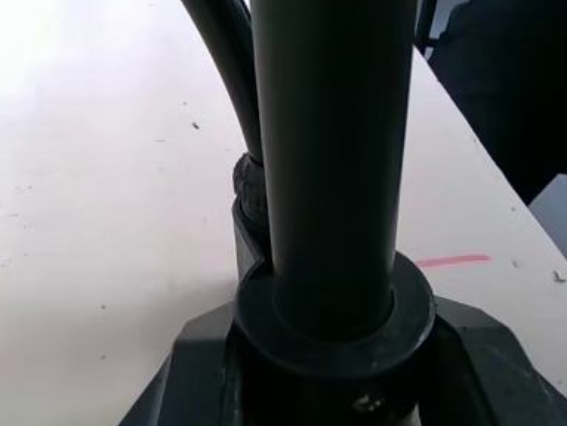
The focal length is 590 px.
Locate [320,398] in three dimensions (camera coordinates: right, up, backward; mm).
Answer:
(5, -24, -74)

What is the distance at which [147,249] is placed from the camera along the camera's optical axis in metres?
0.12

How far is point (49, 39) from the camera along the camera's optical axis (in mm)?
197

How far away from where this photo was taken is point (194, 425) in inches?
2.45

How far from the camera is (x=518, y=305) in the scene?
11.8 cm

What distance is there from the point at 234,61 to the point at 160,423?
0.05m

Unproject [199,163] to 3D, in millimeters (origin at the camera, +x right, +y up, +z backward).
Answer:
(-22, 13, -150)

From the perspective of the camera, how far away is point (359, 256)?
0.230ft

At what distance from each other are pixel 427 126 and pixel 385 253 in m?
0.10

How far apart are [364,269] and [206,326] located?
25 mm

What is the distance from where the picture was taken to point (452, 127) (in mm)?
169

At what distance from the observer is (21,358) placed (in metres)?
0.10

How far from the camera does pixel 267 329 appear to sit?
7.8 cm

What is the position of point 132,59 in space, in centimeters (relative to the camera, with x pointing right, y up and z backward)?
(-4.8, 4.9, -18.9)

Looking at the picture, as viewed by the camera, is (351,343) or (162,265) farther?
(162,265)

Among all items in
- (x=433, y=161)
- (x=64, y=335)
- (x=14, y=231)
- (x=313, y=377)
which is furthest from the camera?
(x=433, y=161)

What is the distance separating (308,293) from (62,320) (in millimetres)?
59

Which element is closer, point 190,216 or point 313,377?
point 313,377

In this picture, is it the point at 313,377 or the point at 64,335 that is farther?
the point at 64,335

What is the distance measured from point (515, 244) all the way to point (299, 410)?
7.8cm

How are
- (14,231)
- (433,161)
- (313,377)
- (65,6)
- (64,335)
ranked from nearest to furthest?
(313,377) < (64,335) < (14,231) < (433,161) < (65,6)

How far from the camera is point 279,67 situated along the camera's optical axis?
6.1 centimetres

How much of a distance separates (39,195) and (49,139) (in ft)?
0.08
